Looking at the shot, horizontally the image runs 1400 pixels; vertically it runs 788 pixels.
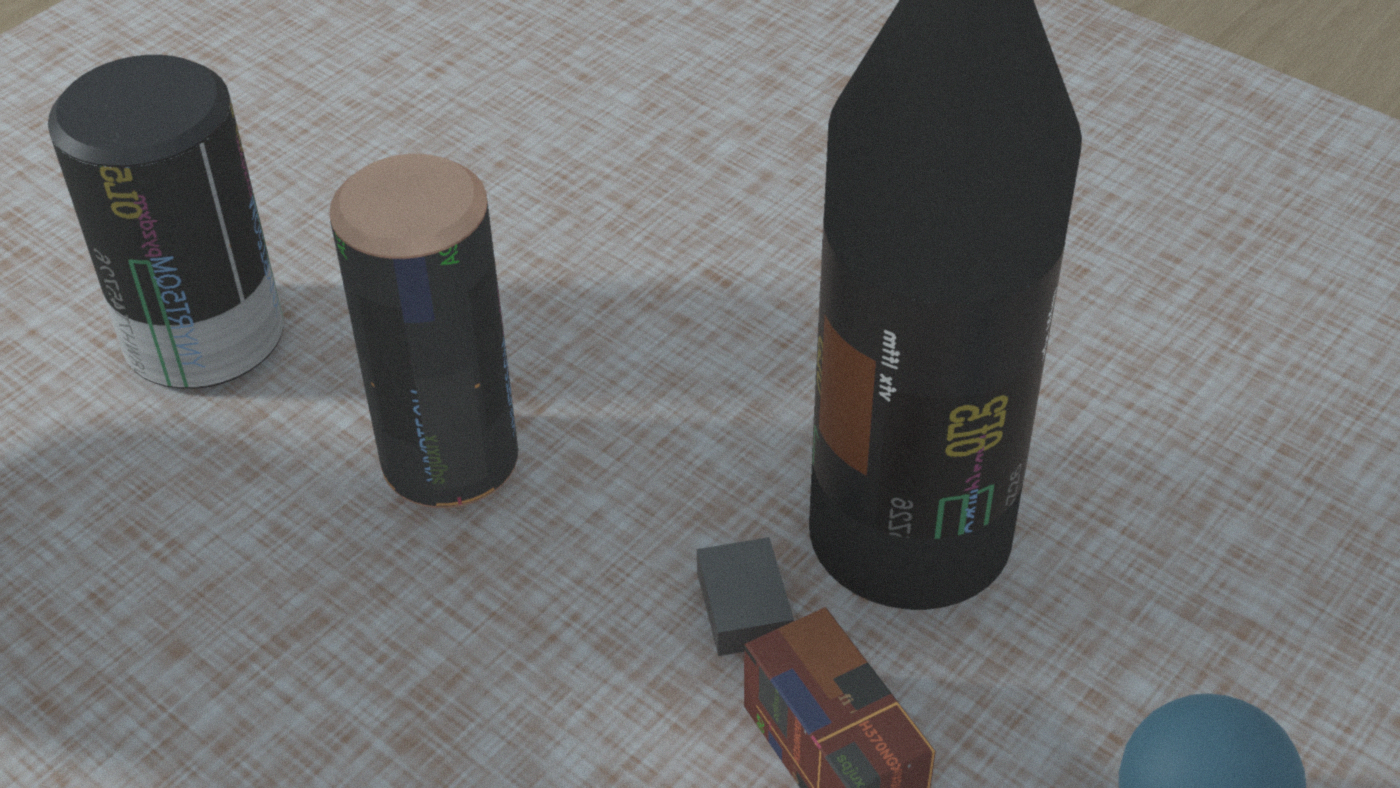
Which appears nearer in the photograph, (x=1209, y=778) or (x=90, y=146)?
(x=1209, y=778)

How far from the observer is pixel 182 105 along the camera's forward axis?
26.21 inches

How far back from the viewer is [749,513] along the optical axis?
686mm

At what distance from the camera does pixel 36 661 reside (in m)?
0.64

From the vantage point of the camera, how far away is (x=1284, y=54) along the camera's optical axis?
2101 millimetres

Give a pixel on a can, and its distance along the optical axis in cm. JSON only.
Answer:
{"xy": [427, 326], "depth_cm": 61.7}

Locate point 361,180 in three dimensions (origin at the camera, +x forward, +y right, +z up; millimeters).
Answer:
(615, -115, 72)

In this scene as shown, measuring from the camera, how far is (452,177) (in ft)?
2.02

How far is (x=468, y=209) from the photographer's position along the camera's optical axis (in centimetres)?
60.4

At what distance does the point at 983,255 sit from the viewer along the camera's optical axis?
0.53 metres

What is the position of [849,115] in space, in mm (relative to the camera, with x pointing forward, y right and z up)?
(534, 44, 82)

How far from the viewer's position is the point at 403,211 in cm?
60.4

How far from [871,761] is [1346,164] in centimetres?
41.8

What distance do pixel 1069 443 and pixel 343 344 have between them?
0.977ft

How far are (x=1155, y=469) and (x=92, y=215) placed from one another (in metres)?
0.41

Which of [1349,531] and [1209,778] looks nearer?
[1209,778]

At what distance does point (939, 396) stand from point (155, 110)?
30.7cm

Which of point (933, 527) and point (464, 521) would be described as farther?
point (464, 521)
